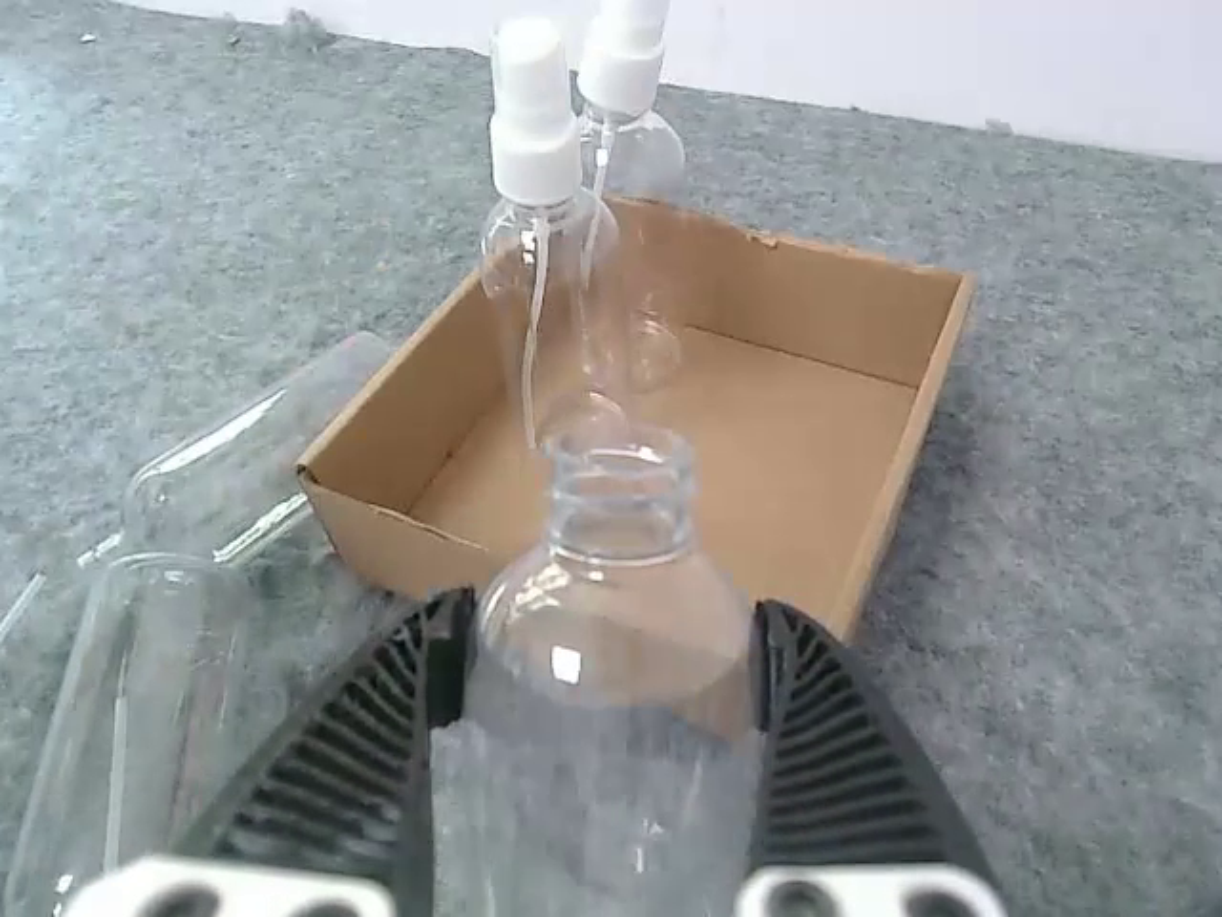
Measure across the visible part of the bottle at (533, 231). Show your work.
Physical span: about 3.7 cm
Opposite edges: (483, 236), (615, 224)
Span in pixels = sqrt((615 - 483)^2 + (236 - 224)^2) = 133 px
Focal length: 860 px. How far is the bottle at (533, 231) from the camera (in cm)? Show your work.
Distance from the camera = focal length * physical span / span in pixels = 860 * 3.7 / 133 = 23.9 cm
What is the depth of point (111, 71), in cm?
53.0
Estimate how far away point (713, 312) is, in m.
0.334
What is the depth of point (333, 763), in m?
0.090
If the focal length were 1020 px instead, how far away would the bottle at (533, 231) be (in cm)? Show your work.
Distance from the camera = focal length * physical span / span in pixels = 1020 * 3.7 / 133 = 28.4 cm
